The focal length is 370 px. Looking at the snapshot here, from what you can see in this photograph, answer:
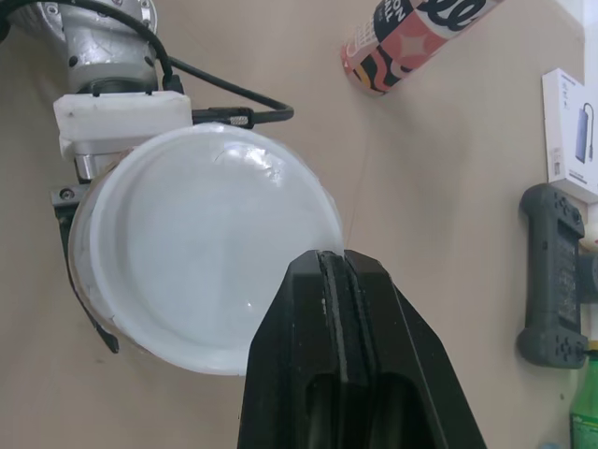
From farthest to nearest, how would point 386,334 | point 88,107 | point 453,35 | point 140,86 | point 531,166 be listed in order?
point 531,166, point 453,35, point 140,86, point 88,107, point 386,334

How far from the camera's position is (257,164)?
0.357ft

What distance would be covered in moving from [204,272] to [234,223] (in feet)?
0.06

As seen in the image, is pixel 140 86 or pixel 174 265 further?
pixel 140 86

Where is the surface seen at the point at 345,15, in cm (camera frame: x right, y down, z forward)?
(4.6, -21.6, 37.7)

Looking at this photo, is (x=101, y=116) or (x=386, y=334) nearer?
(x=386, y=334)

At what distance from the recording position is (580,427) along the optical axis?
1.349 ft

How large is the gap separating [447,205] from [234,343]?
340 millimetres

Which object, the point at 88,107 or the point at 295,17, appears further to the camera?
the point at 295,17

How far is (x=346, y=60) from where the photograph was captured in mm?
358

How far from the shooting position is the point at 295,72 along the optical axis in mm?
336

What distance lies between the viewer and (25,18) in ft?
0.62

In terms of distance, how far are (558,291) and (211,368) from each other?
44.5 centimetres

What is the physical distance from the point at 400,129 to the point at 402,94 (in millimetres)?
43

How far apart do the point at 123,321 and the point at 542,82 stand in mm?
636

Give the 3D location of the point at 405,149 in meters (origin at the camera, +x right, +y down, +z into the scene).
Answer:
(0.109, -0.079, 0.380)

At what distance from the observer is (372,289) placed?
0.234ft

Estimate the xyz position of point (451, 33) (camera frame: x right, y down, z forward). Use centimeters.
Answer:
(11.8, -15.1, 28.7)

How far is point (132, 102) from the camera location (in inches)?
5.79

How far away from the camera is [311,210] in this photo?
0.11 meters

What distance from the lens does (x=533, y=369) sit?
40.9cm

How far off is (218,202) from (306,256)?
0.04 meters

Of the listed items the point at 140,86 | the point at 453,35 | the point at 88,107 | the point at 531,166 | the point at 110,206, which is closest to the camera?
the point at 110,206
